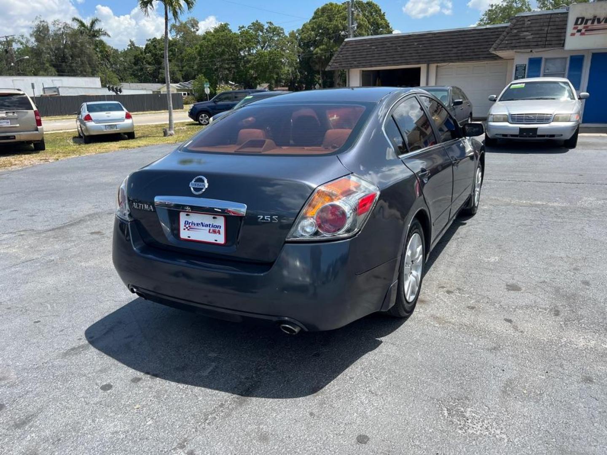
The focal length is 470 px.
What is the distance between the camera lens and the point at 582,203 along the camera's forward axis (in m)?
6.42

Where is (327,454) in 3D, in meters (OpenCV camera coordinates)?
(0.11, 1.04, 2.16)

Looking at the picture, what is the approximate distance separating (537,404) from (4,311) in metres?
3.76

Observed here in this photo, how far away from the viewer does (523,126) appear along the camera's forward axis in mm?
10758

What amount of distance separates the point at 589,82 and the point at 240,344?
19.3 metres

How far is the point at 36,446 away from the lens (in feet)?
7.39

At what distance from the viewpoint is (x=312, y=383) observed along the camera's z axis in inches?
107

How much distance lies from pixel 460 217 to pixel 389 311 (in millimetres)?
3135

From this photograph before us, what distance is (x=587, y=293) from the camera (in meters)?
3.73

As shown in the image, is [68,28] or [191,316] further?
[68,28]

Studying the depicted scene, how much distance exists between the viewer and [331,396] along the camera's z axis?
2586 mm

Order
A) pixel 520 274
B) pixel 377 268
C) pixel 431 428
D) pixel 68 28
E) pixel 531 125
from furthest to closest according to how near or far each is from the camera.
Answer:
pixel 68 28
pixel 531 125
pixel 520 274
pixel 377 268
pixel 431 428

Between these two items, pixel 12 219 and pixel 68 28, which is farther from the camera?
pixel 68 28

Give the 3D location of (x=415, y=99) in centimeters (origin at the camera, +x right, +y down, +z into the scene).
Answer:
(96, -110, 405)

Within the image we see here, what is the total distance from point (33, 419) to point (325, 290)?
1.66m

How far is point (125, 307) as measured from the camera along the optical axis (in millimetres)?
3723

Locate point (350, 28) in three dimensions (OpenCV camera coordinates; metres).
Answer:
(3.58, -15.26, 36.22)

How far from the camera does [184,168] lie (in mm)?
2939

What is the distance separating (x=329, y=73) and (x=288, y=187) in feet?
211

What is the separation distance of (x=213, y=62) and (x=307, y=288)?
69.8m

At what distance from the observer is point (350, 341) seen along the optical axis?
315cm

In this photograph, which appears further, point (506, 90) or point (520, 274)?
point (506, 90)

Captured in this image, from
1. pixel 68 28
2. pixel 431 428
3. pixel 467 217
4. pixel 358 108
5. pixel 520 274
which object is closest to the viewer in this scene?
pixel 431 428
